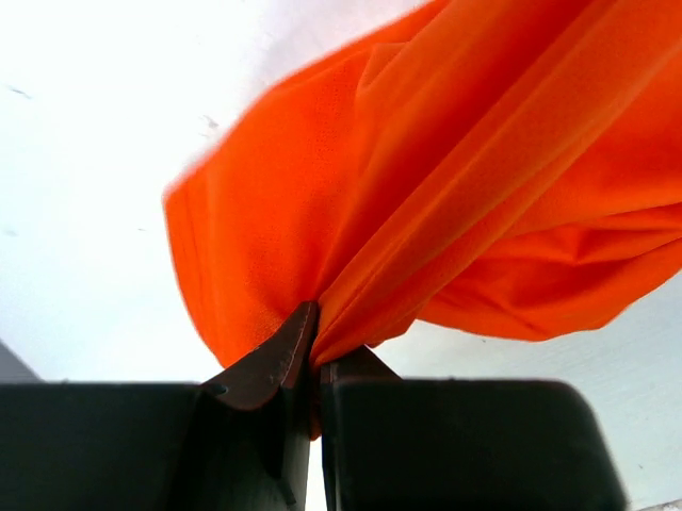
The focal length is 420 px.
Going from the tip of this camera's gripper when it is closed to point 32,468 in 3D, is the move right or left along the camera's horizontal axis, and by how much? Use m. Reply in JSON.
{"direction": "left", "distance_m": 0.016}

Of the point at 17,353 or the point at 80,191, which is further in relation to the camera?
the point at 17,353

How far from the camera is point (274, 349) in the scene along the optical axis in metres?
0.097

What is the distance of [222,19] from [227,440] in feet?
0.846

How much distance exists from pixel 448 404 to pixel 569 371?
30.3 centimetres

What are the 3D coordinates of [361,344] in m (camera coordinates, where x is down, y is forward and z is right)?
(0.020, 0.103, 0.006)

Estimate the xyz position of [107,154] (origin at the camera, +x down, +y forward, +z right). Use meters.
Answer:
(-0.073, 0.282, -0.157)

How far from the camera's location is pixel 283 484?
0.069 meters

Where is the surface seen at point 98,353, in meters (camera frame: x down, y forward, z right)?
(0.079, 0.356, -0.206)

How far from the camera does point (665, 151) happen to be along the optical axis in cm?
18.5

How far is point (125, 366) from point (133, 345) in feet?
0.088

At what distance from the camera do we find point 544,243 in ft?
0.695

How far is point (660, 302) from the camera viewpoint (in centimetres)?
25.7

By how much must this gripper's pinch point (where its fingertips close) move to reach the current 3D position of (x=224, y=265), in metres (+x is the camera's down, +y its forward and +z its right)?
(-0.015, 0.084, -0.058)

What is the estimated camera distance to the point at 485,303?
232mm

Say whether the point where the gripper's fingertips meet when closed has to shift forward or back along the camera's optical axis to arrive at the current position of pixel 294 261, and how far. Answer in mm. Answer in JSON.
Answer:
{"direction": "forward", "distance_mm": 60}

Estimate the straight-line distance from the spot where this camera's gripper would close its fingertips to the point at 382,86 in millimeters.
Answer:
103

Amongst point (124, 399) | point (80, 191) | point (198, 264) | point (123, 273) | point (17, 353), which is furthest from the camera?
point (17, 353)

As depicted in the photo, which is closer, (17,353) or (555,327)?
(555,327)

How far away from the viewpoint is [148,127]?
269 millimetres

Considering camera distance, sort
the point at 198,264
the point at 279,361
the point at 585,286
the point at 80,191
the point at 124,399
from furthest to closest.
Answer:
the point at 80,191 > the point at 198,264 > the point at 585,286 > the point at 279,361 > the point at 124,399

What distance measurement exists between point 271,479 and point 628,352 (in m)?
0.296

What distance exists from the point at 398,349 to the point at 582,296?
0.420ft

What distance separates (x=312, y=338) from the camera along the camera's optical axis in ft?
0.353

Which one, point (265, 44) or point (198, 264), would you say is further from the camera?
point (198, 264)

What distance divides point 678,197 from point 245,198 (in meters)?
0.208

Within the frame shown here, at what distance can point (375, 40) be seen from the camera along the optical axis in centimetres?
21.0
